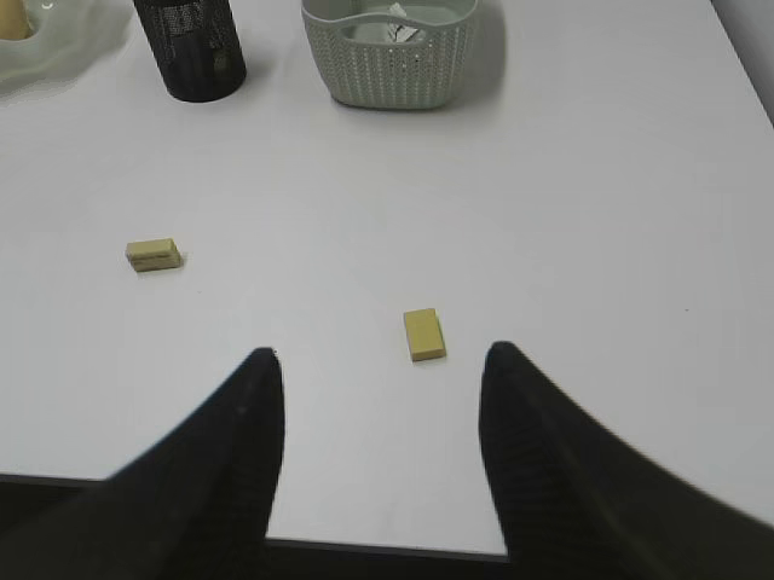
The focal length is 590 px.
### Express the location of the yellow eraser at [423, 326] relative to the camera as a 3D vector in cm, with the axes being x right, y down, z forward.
(2.2, 3.8, 37.7)

